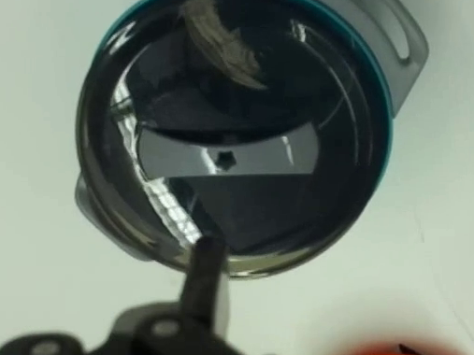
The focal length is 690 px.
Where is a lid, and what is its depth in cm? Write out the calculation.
Location: (235, 120)
Endpoints: (80, 107), (389, 146)
Apparent size = √((389 - 80)² + (146 - 107)²) = 311 px
Physical size ≈ 11.2 cm
Depth = focal length · physical size / apparent size = 690 · 11.2 / 311 = 24.8 cm
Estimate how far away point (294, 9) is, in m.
0.227
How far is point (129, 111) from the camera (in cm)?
24.3
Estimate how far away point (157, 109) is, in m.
0.241
